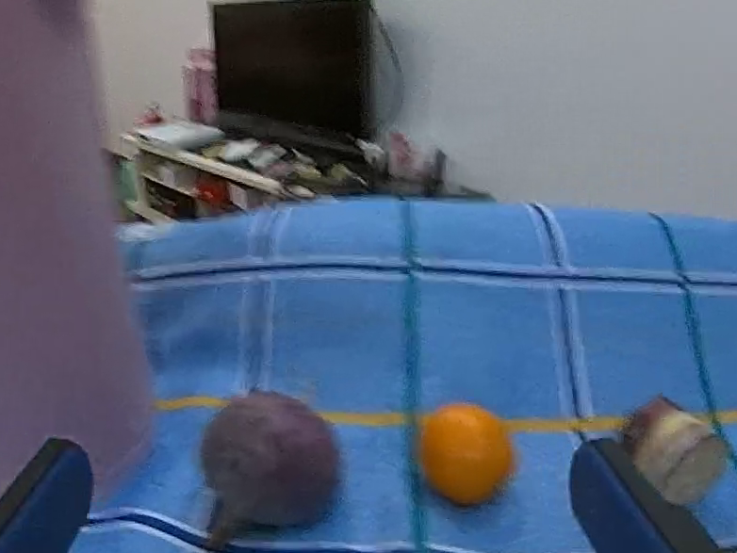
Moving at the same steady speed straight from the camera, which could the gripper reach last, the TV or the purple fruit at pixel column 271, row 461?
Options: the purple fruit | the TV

the TV

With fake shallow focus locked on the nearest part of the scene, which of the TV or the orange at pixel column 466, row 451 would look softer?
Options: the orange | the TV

the TV

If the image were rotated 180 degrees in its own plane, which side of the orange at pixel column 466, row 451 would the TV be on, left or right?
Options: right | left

right

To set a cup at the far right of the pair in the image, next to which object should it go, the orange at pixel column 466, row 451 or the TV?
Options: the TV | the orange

the orange

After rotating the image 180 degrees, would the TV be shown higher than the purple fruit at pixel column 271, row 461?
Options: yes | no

no

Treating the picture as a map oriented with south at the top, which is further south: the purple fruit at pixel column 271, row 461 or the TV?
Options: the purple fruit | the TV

the TV

